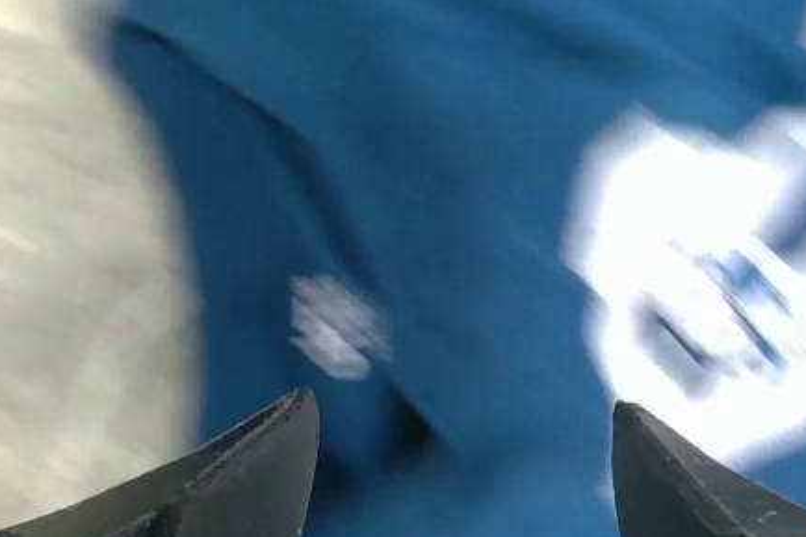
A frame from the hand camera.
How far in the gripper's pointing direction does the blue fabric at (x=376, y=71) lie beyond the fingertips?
104 mm
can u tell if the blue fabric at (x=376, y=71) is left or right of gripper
left
